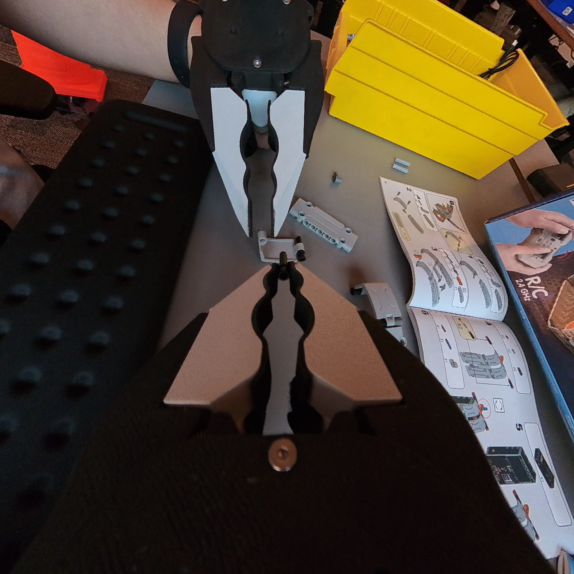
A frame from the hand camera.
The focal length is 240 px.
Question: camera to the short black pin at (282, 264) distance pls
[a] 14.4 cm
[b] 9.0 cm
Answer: a

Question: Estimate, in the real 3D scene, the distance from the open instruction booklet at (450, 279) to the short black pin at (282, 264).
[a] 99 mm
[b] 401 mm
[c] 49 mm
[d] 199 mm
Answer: d

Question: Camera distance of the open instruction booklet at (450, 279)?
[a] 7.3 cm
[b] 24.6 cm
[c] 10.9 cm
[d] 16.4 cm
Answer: b

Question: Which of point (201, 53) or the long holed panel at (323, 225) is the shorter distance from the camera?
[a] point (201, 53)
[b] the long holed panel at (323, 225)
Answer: a

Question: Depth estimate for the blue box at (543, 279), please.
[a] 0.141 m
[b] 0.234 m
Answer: b

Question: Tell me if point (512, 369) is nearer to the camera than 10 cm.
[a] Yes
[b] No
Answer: b

